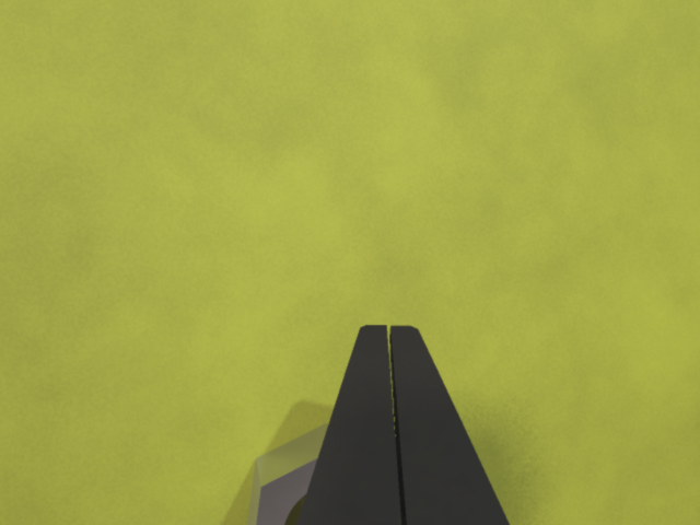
1. Say the depth of the nut at (283,478). In mm, please.
around 129 mm
2. In this image, which is closer: the surface at (389,308) or the surface at (60,276)?
the surface at (60,276)
3. How far is the surface at (389,308) from the surface at (243,351) (mm)?
around 45 mm
